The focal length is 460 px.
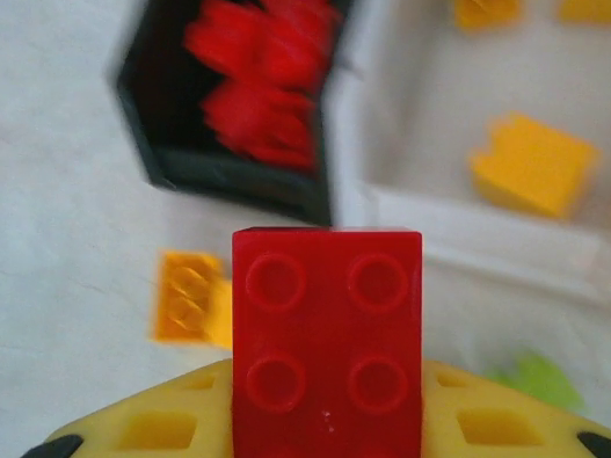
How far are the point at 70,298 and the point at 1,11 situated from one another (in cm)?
29.6

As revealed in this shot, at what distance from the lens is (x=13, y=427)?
0.302 m

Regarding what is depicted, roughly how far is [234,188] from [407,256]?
0.566 ft

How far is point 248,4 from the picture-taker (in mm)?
272

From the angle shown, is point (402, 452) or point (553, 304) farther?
point (553, 304)

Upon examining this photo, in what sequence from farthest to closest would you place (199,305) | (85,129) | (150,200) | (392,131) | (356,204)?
(85,129) > (150,200) > (199,305) > (392,131) > (356,204)

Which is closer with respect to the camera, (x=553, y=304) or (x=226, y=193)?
(x=553, y=304)

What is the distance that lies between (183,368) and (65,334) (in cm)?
9.6

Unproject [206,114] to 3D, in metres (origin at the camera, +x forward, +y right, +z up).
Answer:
(0.253, -0.055, 0.064)

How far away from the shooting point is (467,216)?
175 millimetres

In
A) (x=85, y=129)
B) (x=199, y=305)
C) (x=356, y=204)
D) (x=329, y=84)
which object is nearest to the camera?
(x=329, y=84)

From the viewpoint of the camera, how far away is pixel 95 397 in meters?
0.282

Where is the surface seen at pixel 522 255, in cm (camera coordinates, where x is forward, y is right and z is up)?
(17.2, 8.3, -1.0)

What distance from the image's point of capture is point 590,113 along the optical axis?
0.205 meters

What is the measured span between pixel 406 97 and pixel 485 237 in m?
0.090

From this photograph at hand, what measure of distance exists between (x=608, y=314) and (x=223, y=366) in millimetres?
177

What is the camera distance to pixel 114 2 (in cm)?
35.8

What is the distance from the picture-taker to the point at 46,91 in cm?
36.5

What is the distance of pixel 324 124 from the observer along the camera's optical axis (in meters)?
0.177

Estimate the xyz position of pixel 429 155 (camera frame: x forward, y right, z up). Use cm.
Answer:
(23.0, 6.4, 3.7)

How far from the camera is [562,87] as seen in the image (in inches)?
8.35

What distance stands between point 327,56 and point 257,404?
0.142m
